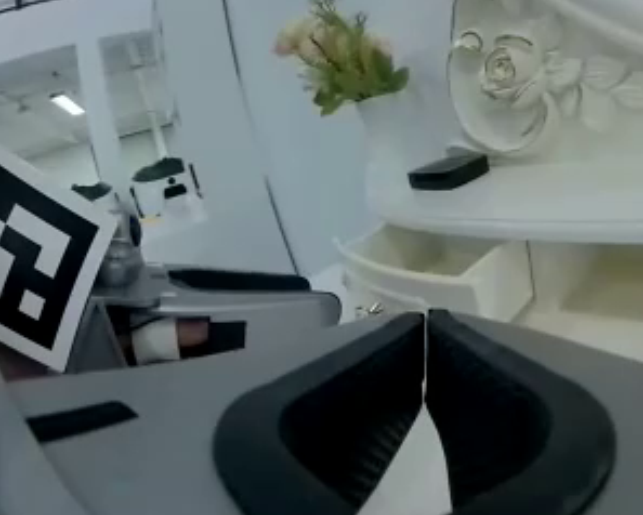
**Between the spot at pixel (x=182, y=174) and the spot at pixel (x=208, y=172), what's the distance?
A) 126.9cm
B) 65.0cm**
A

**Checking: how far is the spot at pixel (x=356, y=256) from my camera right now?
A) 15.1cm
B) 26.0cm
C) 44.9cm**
B

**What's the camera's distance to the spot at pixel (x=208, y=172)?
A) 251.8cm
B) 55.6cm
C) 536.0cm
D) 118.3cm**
D

